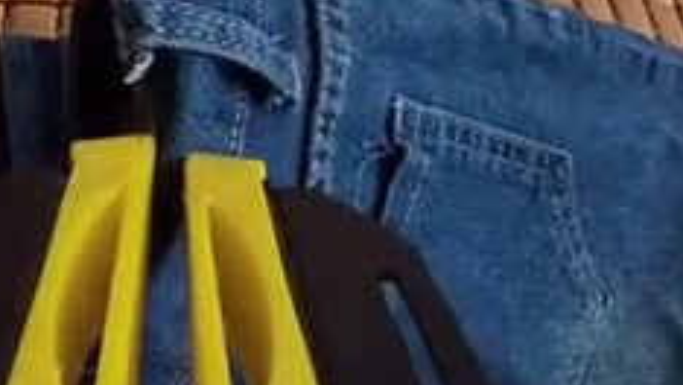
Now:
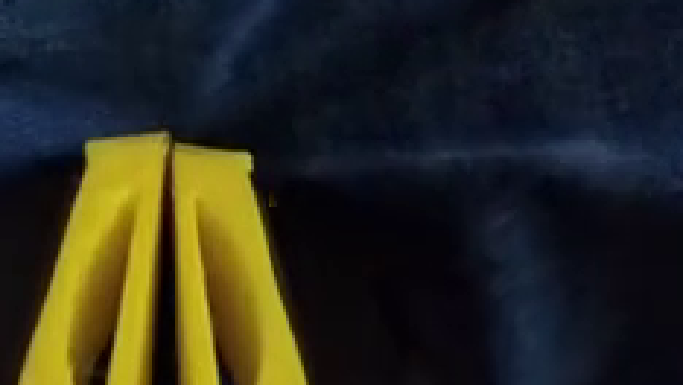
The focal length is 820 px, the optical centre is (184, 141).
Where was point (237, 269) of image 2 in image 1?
moved
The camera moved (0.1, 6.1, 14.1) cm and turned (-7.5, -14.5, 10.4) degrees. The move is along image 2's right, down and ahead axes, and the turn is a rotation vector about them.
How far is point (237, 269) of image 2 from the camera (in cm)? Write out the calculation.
Match in image 1: it moved, so can't triangulate
Depth ≈ 10.0 cm
